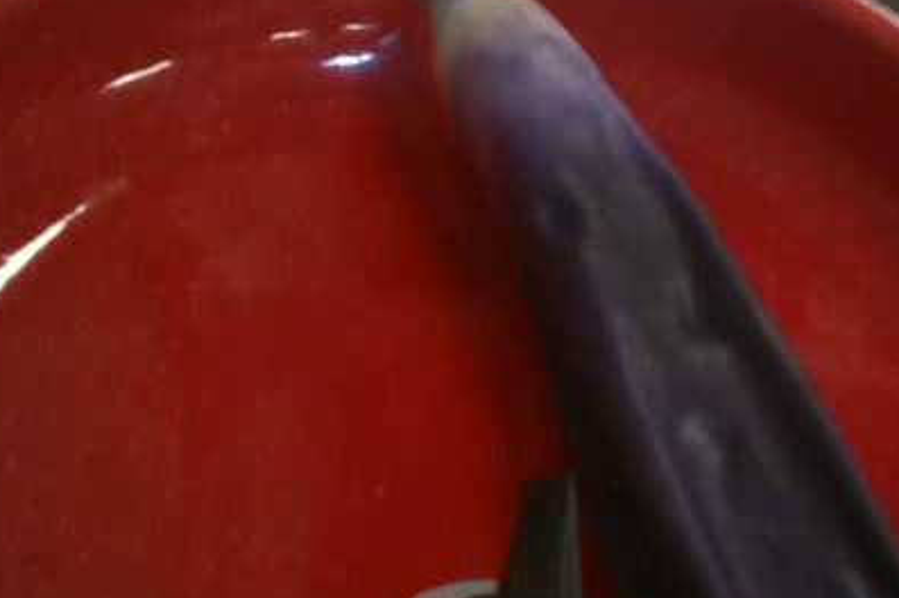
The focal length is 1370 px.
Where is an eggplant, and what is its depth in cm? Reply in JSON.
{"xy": [750, 551], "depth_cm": 19.9}
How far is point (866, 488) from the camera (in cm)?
20.7
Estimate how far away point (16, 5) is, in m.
0.249
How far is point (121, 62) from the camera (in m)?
0.265
